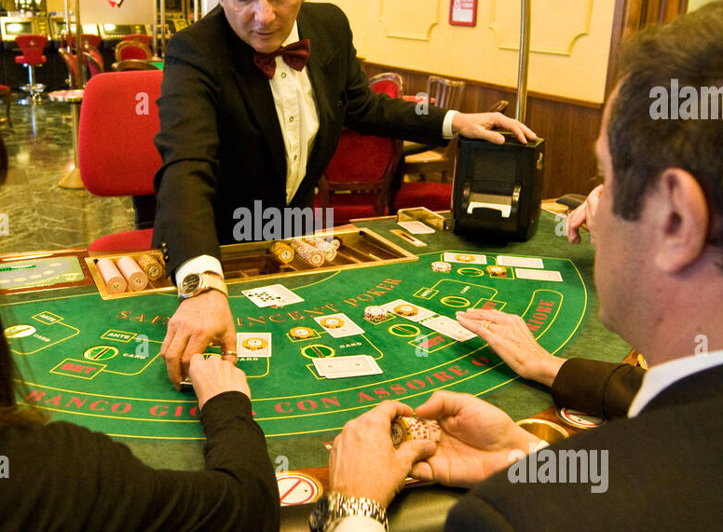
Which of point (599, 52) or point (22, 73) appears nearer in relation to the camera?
point (599, 52)

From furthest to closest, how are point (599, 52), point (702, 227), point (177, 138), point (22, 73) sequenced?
point (22, 73) → point (599, 52) → point (177, 138) → point (702, 227)

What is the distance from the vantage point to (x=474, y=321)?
5.32 feet

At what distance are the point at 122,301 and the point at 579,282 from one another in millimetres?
1143

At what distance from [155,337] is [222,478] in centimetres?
67

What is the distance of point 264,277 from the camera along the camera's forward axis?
195 cm

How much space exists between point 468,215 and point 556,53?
375cm

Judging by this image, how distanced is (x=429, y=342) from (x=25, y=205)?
17.3 ft

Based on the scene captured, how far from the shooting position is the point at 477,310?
1729 millimetres

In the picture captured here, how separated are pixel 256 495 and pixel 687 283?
581 mm

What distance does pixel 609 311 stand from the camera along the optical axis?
927mm

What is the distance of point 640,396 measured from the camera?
83 cm

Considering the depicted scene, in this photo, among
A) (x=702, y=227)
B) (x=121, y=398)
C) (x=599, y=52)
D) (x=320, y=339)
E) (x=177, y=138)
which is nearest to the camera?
(x=702, y=227)

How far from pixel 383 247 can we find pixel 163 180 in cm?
70

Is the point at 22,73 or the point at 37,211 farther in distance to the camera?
the point at 22,73

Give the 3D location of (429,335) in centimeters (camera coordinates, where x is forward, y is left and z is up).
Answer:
(168, -14, -15)

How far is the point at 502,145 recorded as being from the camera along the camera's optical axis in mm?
2292

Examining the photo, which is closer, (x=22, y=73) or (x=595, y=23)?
(x=595, y=23)

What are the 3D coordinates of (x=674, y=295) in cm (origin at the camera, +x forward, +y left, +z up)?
(83, -32, -3)

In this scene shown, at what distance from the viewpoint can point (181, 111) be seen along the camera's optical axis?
2030 millimetres

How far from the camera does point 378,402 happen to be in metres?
1.41

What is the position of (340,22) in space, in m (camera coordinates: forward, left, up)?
(2.54, 0.07, 0.79)

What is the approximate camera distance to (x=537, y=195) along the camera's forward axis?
2333 mm
